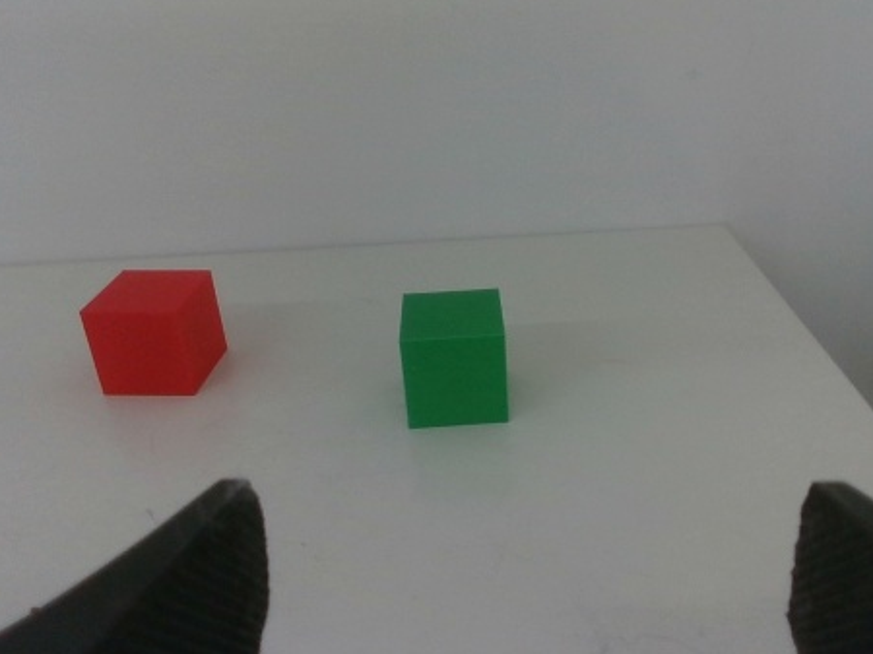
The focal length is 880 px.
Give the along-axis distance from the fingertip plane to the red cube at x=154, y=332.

Close to 0.328 meters.

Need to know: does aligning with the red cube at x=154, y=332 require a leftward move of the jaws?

yes

